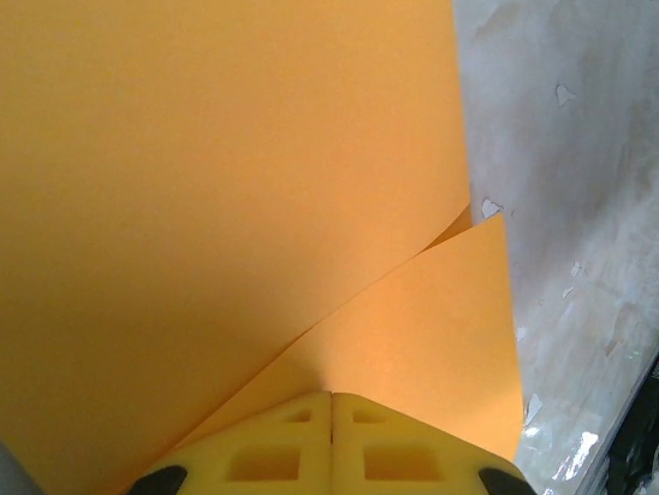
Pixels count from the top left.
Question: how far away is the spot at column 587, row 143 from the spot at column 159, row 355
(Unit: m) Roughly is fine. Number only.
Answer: 0.17

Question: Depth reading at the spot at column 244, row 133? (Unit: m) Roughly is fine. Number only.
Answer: 0.07

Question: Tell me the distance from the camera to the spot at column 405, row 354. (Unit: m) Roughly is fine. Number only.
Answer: 0.11

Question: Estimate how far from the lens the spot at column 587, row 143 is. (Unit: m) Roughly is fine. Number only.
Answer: 0.17

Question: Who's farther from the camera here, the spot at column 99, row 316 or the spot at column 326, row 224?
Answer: spot at column 326, row 224

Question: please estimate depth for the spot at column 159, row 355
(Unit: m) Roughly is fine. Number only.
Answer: 0.07

